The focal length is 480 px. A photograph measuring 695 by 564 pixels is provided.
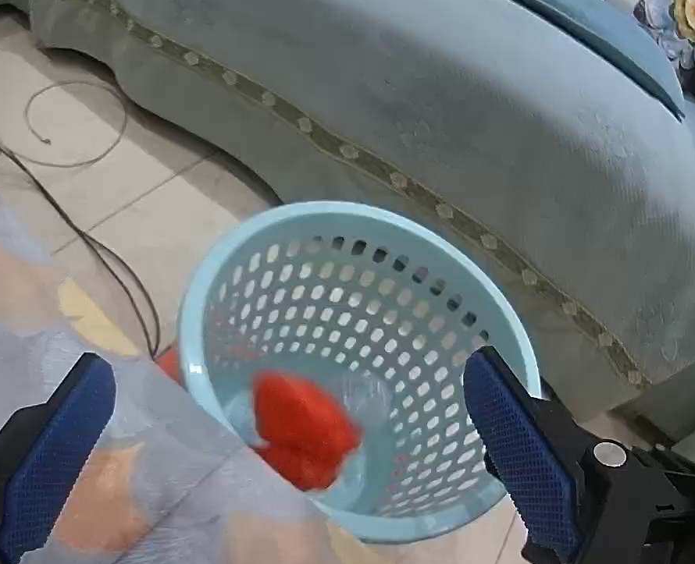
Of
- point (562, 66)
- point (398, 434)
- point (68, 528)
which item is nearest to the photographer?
point (68, 528)

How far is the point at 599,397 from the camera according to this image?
28.31 inches

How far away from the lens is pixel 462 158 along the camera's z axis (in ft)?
2.032

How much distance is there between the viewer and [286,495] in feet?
0.596

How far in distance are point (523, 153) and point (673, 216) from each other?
22.7 cm

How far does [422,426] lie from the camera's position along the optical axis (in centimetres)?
45.7

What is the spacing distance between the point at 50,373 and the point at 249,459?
88mm

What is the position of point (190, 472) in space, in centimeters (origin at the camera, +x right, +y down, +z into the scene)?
(-5.7, 7.3, 16.5)

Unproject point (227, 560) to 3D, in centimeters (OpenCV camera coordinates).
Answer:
(-3.9, 10.2, 14.9)

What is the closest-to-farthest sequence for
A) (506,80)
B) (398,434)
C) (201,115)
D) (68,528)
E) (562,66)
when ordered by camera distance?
(68,528), (398,434), (506,80), (562,66), (201,115)

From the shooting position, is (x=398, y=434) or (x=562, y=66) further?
(x=562, y=66)

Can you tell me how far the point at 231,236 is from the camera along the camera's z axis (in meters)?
0.330

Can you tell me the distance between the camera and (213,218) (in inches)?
30.52

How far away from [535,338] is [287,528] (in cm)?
64.8

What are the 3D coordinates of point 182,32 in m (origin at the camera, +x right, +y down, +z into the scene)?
(-0.269, -0.414, 0.689)

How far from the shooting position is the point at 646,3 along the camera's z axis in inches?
29.79

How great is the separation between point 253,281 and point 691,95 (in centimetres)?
110.1

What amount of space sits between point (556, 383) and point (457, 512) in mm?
572

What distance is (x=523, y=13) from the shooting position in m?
0.700

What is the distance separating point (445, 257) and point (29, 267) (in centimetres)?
32.1

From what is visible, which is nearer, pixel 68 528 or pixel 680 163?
pixel 68 528

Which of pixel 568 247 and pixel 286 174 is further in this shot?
pixel 286 174

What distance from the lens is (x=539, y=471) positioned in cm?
7.9
